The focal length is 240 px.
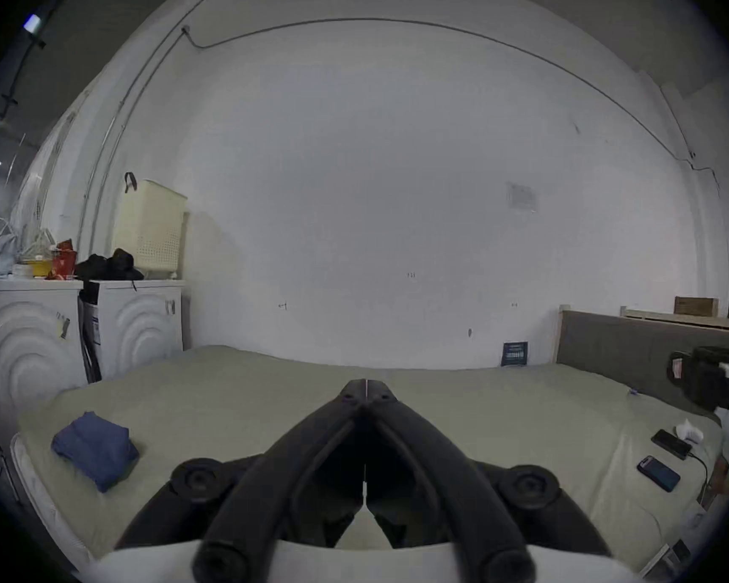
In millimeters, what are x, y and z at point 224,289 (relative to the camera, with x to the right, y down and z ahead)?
(-788, -5, 1205)

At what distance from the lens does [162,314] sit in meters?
0.934

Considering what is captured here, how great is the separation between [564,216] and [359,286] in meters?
1.394

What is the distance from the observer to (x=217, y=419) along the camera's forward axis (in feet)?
1.690

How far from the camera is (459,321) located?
3.859 ft

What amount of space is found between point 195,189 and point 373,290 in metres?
1.294

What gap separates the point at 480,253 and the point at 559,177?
2.948ft

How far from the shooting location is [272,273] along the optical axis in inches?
47.05

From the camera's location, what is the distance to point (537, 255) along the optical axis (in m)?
1.160

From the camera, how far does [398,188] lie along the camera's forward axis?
1.170m

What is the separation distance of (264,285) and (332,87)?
1.307 metres

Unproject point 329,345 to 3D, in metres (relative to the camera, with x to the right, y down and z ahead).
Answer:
(-0.175, 0.274, 1.190)

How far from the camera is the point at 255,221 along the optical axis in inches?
46.92

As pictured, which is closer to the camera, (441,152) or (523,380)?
(523,380)

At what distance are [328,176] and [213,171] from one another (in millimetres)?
773

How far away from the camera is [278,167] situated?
1180 mm

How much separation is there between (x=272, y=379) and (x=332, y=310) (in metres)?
0.461

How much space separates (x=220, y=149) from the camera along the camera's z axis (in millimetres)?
1187

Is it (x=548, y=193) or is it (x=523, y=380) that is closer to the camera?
(x=523, y=380)

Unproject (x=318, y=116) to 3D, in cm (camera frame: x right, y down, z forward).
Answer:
(-28.2, -103.7, 116.7)
